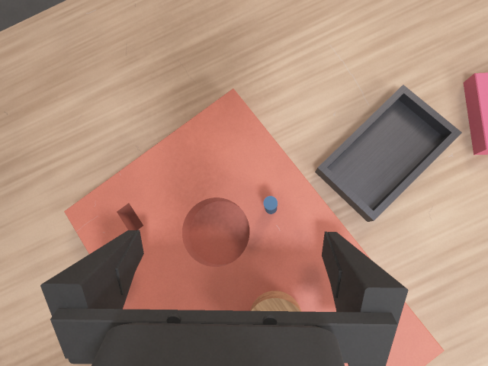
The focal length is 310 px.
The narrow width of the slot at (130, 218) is 1 centimetre.
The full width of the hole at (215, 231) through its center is 4 centimetres.
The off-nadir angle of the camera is 12°.
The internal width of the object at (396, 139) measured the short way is 4 centimetres.
